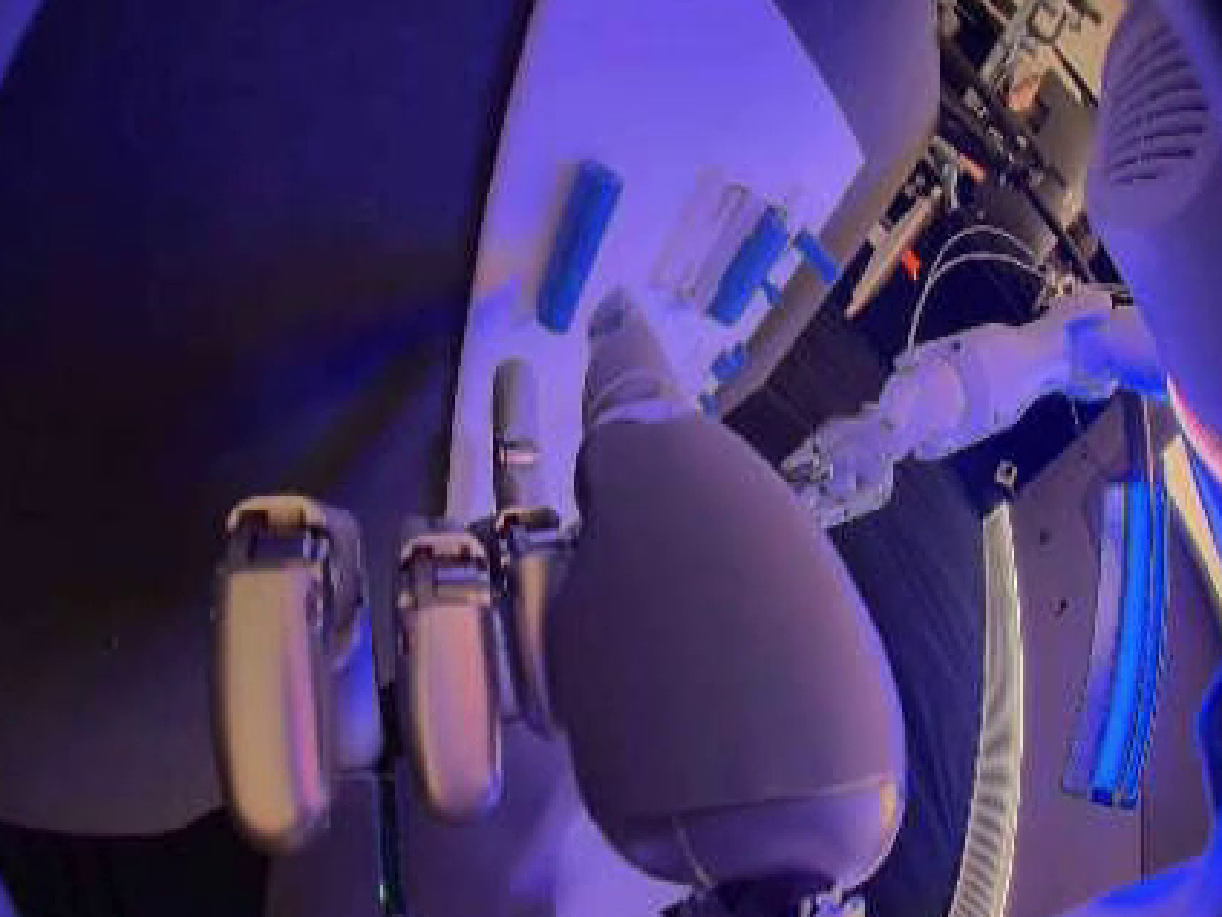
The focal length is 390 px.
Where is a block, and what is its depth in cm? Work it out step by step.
Position in the image: (577, 243)
Edges: (545, 324), (604, 165)
Size in the image = √((604 - 545)² + (324 - 165)²) = 170 px
Actual size ≈ 4.9 cm
Depth = focal length · actual size / size in the image = 390 · 4.9 / 170 = 11.2 cm
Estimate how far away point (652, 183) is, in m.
0.138
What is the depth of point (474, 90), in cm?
7.4
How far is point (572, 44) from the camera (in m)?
0.078
